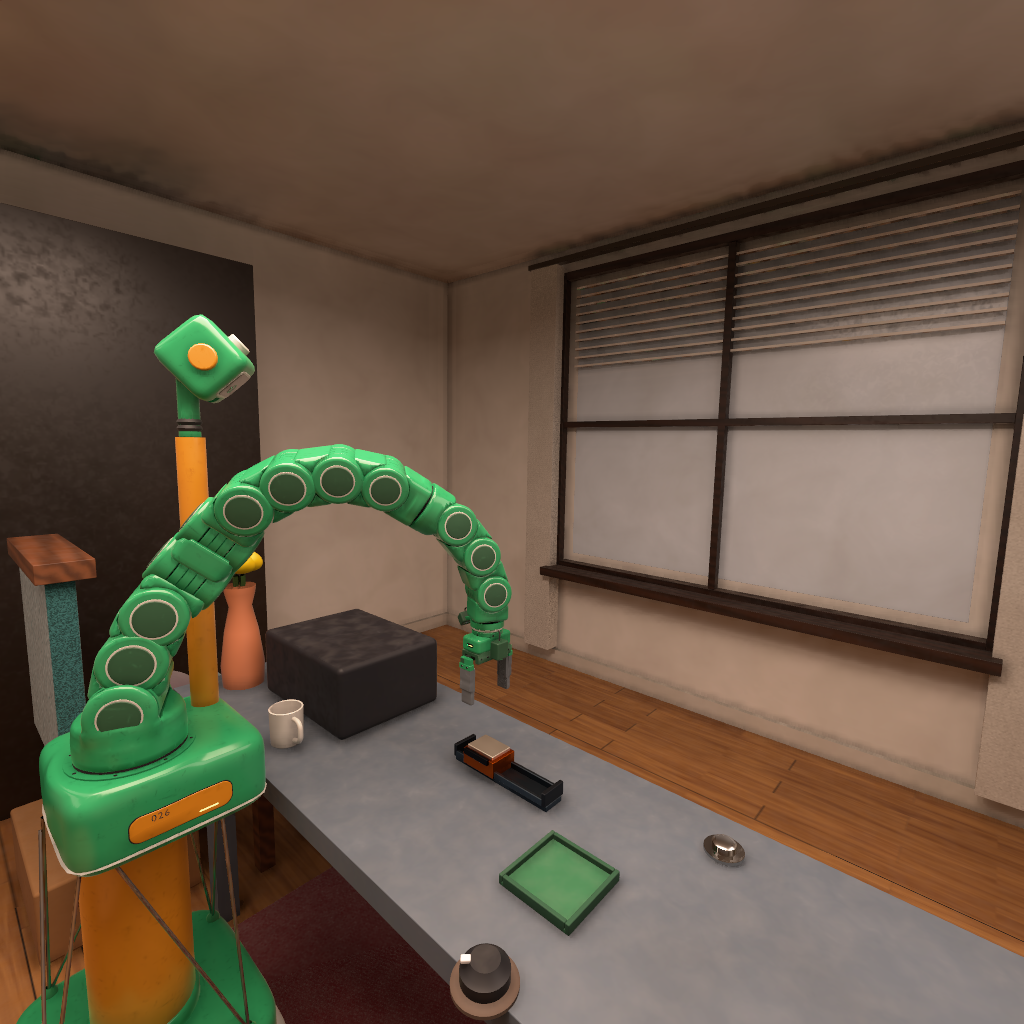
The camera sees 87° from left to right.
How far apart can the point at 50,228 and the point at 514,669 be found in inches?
119.46

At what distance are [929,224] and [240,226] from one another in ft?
10.60

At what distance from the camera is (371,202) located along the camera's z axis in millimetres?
2682

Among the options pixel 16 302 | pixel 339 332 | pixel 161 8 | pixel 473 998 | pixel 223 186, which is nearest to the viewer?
pixel 473 998

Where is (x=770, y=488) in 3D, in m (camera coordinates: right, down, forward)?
(1.244, -0.113, 2.609)

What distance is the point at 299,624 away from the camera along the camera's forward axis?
5.112 ft

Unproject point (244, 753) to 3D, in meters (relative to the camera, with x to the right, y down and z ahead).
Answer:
(-0.487, 0.440, 0.988)

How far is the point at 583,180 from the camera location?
7.954 ft

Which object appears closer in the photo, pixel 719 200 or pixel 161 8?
pixel 161 8

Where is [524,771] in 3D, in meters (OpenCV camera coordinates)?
(0.026, 0.546, 1.140)

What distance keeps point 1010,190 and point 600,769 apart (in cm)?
250.4

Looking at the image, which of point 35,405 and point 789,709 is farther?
point 789,709

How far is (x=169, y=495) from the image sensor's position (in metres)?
2.33

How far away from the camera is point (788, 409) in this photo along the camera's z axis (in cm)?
252.8

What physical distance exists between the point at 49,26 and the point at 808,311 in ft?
9.37

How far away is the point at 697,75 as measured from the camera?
5.670ft

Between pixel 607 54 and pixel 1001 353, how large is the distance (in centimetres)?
177.2

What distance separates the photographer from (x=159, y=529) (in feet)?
7.58

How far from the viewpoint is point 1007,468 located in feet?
6.70

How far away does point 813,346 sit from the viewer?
8.000 feet

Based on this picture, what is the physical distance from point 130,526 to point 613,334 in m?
2.54

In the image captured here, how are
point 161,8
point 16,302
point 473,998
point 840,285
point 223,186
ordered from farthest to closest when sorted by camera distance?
point 223,186, point 840,285, point 16,302, point 161,8, point 473,998

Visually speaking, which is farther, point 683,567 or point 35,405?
point 683,567
